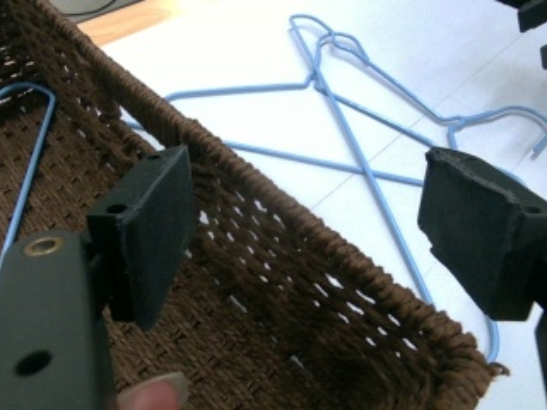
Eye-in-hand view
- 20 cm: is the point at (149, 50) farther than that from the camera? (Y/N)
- Y
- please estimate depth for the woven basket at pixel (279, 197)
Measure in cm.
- Around 14.2 cm
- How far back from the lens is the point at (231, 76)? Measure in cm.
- Around 37.4 cm
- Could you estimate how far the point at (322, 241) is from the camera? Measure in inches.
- Around 5.1 in
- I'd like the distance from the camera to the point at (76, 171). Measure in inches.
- Around 11.3 in
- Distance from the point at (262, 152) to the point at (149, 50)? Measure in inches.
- Around 7.6 in
